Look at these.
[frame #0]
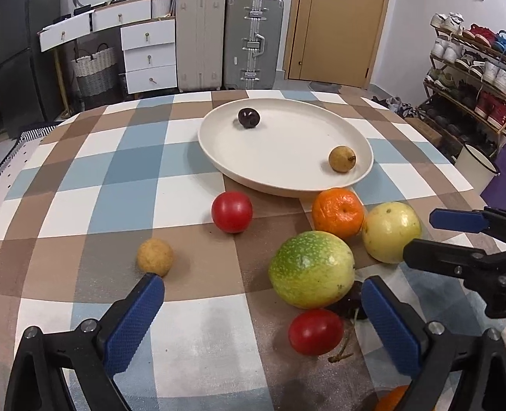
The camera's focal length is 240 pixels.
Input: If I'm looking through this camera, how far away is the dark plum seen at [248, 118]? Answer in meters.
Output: 0.282 m
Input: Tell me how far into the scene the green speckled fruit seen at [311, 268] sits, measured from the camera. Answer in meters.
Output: 0.119 m
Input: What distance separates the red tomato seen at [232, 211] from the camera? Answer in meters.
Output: 0.169 m
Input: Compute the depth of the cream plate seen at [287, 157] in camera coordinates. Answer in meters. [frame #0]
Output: 0.258 m
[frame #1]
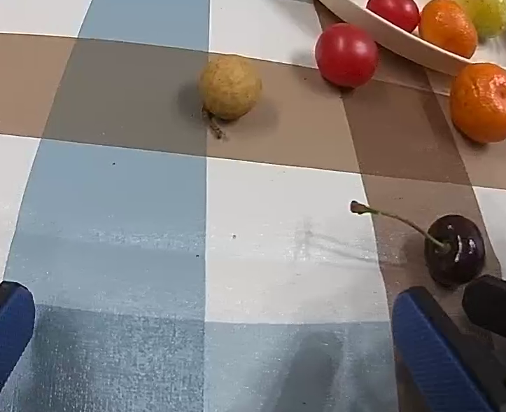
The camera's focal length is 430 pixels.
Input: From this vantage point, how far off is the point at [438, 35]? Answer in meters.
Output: 0.216 m
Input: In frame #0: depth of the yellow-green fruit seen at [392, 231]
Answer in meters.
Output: 0.144 m
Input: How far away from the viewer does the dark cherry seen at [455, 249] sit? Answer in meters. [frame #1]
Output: 0.147 m
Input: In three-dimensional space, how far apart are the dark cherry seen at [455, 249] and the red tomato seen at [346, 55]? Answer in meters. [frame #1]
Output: 0.099 m
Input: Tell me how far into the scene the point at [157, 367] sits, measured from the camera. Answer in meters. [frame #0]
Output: 0.111 m
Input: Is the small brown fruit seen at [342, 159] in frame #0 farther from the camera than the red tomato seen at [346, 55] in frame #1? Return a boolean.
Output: true
